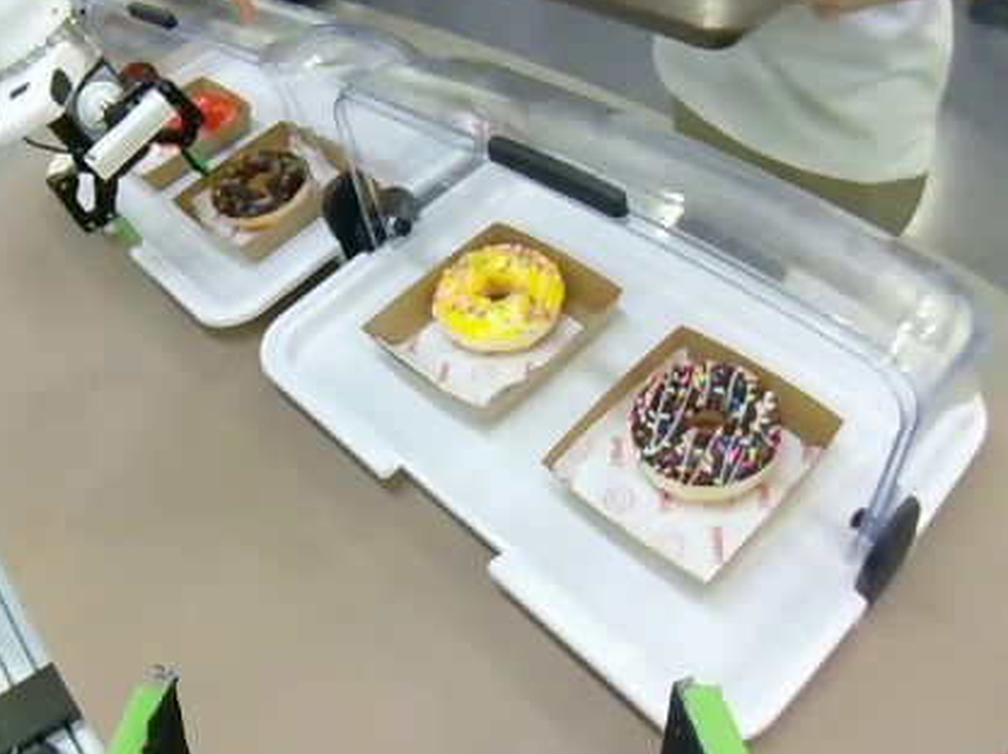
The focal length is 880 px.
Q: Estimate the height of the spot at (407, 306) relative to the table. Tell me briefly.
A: Its height is 24 mm.
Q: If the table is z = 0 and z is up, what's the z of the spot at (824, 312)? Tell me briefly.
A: It's 180 mm up.
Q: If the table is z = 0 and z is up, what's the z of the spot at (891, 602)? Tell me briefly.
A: Its height is 0 mm.
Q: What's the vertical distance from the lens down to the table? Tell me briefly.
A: The camera is at 475 mm.
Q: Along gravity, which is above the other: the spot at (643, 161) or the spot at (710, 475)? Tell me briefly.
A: It's the spot at (643, 161).
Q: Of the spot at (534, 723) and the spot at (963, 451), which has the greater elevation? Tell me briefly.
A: It's the spot at (963, 451).
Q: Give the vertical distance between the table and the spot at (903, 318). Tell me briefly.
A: It's 173 mm up.
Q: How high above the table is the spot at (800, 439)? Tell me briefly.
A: It's 18 mm up.
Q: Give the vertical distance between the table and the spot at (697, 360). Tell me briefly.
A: It's 37 mm up.
